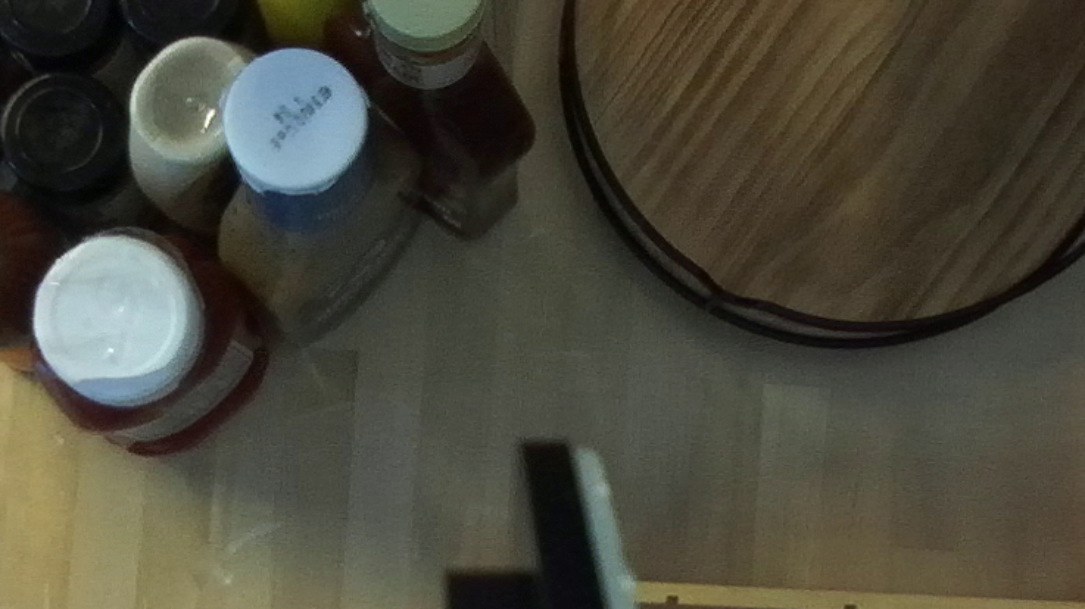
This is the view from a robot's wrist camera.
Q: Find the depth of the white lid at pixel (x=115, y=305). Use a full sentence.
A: From the viewpoint of this photo, the white lid at pixel (x=115, y=305) is 19.4 in away.
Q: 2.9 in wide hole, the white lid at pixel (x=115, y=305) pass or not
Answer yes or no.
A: Yes
